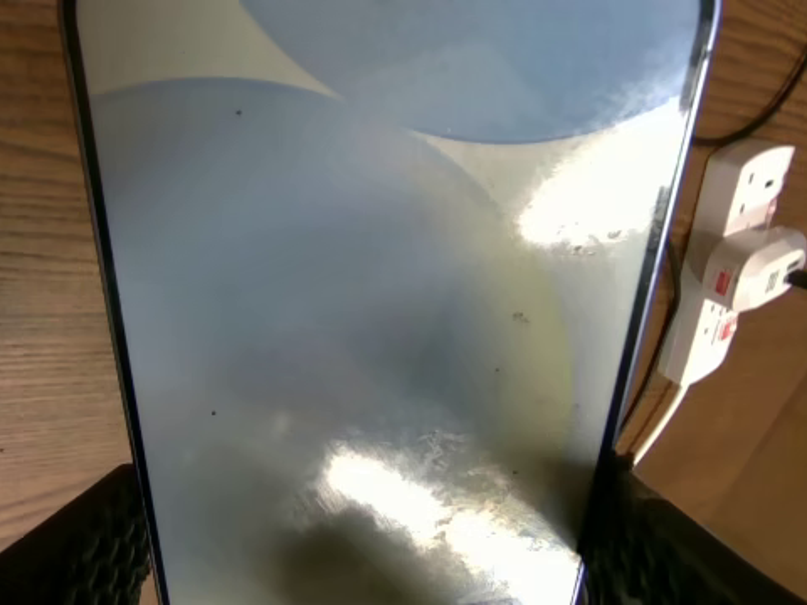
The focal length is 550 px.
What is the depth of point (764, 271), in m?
0.367
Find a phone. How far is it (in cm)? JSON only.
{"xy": [385, 167], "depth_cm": 6.8}
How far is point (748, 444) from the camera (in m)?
0.695
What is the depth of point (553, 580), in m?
0.094
